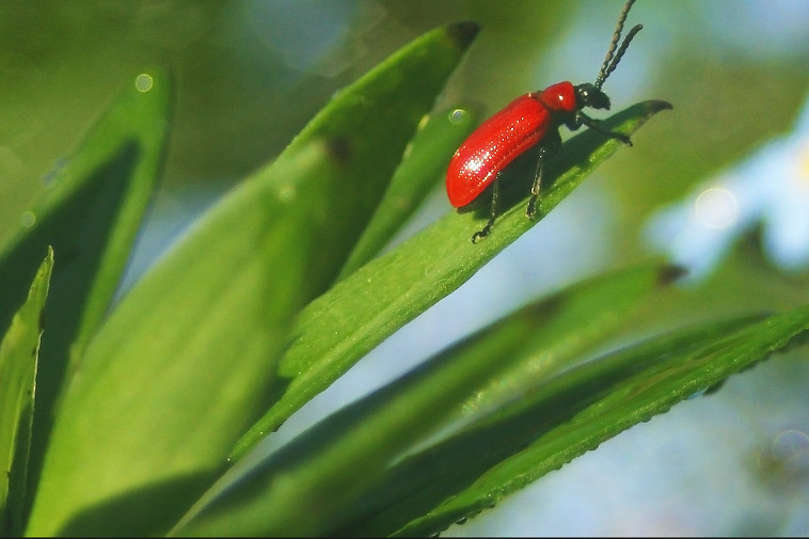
What's the camera's distance to the green leaf at <83, 236>, in centimeters?
5.7 centimeters
